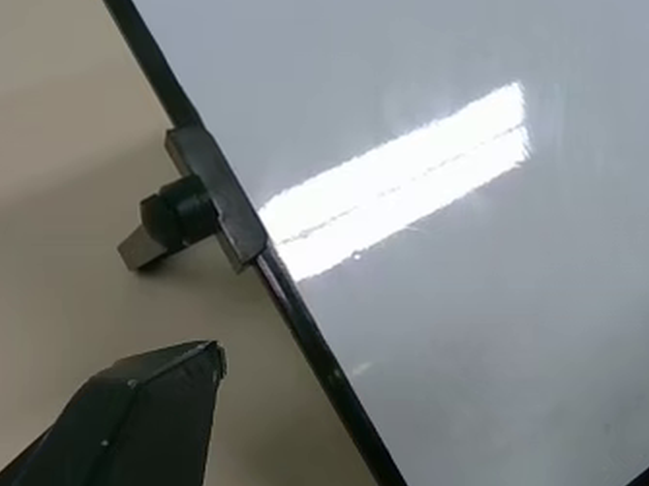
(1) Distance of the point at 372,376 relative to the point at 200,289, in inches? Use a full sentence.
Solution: The segment joining the point at 200,289 and the point at 372,376 has a length of 4.1 inches.
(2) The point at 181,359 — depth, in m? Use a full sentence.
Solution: The camera is separated from the point at 181,359 by 0.092 metres.
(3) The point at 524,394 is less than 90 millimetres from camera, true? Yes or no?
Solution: no
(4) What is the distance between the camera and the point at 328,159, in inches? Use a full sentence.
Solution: In camera coordinates, the point at 328,159 has a depth of 7.1 inches.
